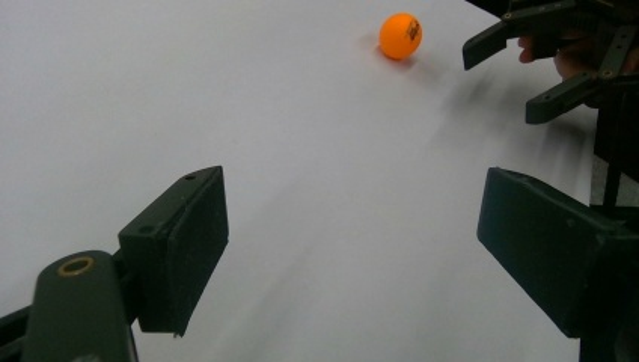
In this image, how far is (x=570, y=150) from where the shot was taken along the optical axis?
12.00 inches

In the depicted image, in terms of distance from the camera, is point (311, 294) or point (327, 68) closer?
point (311, 294)

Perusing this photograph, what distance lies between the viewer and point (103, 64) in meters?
0.235

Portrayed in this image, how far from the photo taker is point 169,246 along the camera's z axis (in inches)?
2.64

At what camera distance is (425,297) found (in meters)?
0.191

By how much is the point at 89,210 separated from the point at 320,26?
258 millimetres

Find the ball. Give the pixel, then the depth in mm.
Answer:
(400, 33), 294 mm

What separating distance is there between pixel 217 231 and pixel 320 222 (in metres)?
0.116

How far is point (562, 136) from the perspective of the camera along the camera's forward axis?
1.031 feet

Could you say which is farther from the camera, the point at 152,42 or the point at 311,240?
the point at 152,42

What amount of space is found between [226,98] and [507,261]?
0.212 m

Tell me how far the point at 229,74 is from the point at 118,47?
0.085 metres

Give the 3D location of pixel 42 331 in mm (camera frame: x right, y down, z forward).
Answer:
(-42, 23, 50)

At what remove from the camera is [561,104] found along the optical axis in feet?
0.700

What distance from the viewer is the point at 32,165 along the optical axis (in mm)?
182

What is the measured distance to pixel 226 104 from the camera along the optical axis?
0.239 m

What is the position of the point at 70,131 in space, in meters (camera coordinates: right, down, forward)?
(-0.153, -0.030, 0.199)

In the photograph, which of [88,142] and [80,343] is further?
[88,142]
